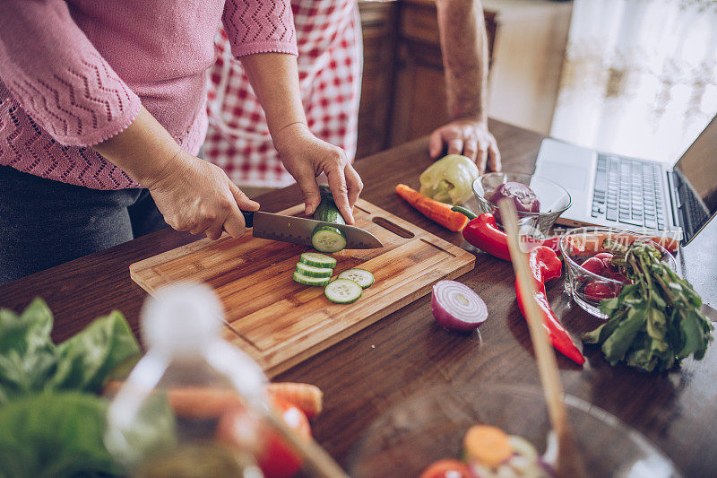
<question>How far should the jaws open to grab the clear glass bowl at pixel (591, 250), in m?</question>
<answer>About 0.116 metres.</answer>
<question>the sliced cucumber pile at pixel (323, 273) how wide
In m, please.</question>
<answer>About 0.088 metres.</answer>
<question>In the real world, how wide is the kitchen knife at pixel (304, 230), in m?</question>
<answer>About 0.036 metres.</answer>
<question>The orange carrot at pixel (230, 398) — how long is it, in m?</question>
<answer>About 0.174 metres.</answer>
